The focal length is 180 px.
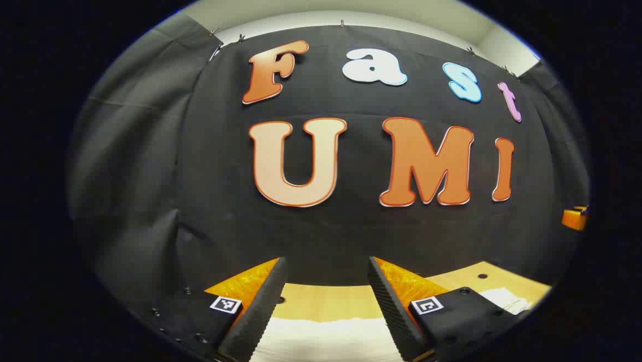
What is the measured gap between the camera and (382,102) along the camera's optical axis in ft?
1.874

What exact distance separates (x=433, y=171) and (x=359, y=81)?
487 mm

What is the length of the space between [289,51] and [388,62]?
0.461m

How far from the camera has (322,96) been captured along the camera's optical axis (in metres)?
0.595

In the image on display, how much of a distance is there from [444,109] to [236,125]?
871 millimetres

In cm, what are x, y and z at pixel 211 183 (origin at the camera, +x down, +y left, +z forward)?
(1.0, 43.3, 60.1)

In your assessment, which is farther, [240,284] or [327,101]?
[327,101]

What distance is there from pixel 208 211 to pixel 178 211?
14.0 cm

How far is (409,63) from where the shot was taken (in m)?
0.554

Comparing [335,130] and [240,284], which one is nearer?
[240,284]

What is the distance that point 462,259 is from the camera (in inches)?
20.84

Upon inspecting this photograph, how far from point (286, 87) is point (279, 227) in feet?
2.066

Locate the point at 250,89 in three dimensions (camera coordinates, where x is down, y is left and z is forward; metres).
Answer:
(-0.461, 0.320, 0.644)

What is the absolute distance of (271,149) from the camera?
61.7 cm

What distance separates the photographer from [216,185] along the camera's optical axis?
613 millimetres

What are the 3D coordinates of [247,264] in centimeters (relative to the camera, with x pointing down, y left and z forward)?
(41.4, 32.6, 64.2)

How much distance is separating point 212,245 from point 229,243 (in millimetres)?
80

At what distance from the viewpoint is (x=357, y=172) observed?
22.92 inches

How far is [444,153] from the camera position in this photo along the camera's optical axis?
0.537 meters

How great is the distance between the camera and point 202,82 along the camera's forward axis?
0.574 meters
